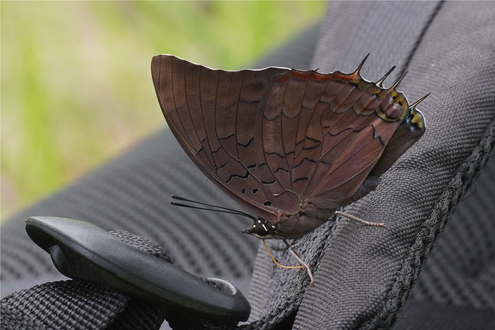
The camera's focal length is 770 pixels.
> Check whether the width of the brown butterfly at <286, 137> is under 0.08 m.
Yes.
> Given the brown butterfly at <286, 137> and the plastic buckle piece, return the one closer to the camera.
The plastic buckle piece.
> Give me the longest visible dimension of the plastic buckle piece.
0.034 m.
